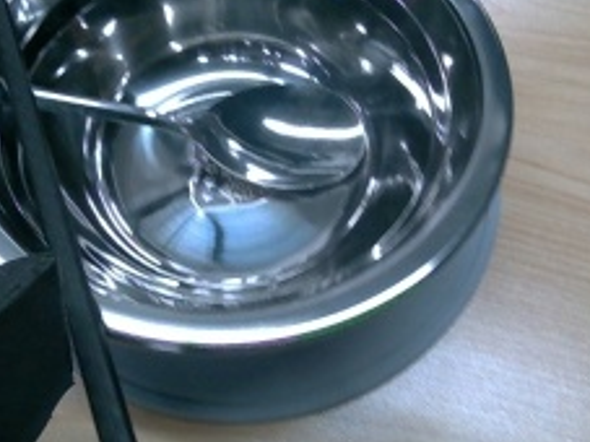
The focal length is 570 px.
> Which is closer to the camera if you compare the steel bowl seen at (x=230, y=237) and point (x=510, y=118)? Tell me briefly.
Closer: point (x=510, y=118)
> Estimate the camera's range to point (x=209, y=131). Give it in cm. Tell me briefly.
I'd say 16.6 cm.
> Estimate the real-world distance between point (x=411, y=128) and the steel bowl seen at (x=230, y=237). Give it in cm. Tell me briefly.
Looks like 6.0 cm.
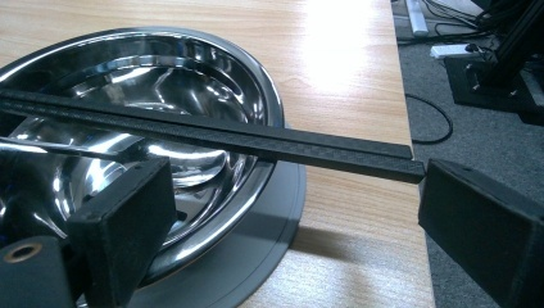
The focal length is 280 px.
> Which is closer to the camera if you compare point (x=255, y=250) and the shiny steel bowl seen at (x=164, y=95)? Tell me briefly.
Closer: point (x=255, y=250)
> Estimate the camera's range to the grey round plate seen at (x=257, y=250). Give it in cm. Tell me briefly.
I'd say 12.7 cm.
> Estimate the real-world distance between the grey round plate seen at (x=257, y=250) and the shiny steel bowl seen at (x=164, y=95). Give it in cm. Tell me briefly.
Looks like 10.0 cm.
